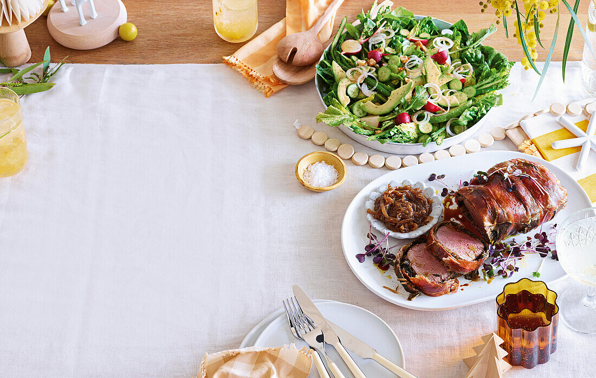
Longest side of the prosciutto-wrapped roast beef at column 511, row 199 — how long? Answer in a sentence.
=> Taking its longest dimension, the prosciutto-wrapped roast beef at column 511, row 199 measures about 0.16 metres.
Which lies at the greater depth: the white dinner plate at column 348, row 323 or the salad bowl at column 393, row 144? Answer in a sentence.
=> In this photo, of the white dinner plate at column 348, row 323 and the salad bowl at column 393, row 144, the more distant one is the salad bowl.
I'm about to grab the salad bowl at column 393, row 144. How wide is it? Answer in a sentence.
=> The salad bowl at column 393, row 144 has a width of 0.29 metres.
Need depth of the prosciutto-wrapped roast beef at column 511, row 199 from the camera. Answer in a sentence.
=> Measured from the camera, the prosciutto-wrapped roast beef at column 511, row 199 is 1.25 metres away.
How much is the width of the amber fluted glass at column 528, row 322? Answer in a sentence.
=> The estimated width of the amber fluted glass at column 528, row 322 is 0.08 metres.
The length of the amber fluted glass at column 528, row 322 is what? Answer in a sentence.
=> The maximum extent of the amber fluted glass at column 528, row 322 is roughly 0.13 metres.
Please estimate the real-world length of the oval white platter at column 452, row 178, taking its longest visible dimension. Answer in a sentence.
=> Based on the photo, the length of the oval white platter at column 452, row 178 is estimated at 0.40 metres.
